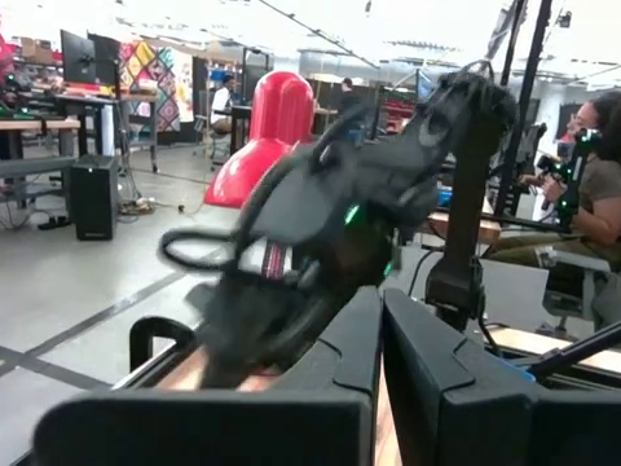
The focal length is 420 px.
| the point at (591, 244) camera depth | 164.9 centimetres. |
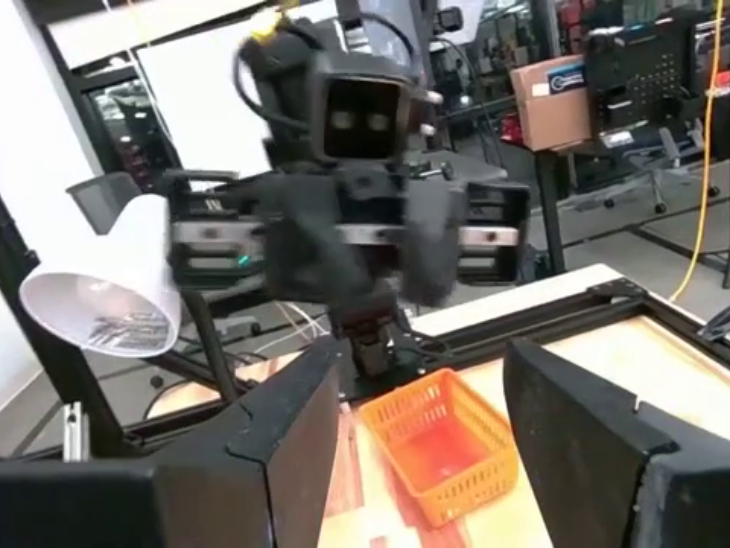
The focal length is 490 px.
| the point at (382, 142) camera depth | 26.3 centimetres. |
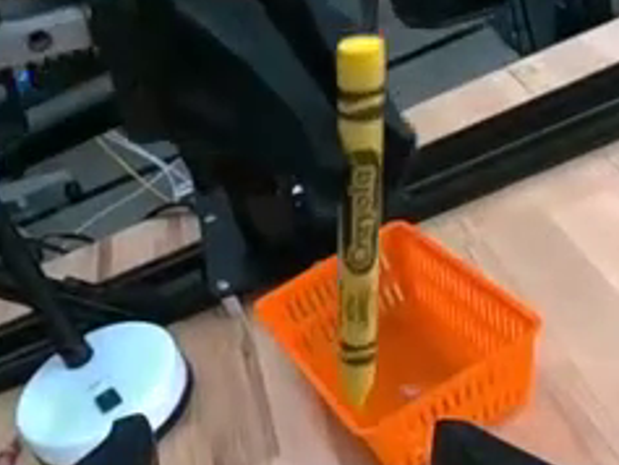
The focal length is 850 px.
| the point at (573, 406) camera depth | 46.3 centimetres. |
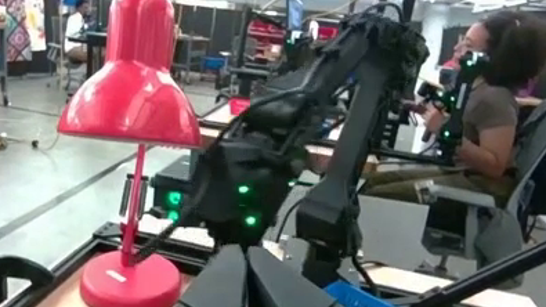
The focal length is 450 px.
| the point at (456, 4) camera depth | 484.4 centimetres. |
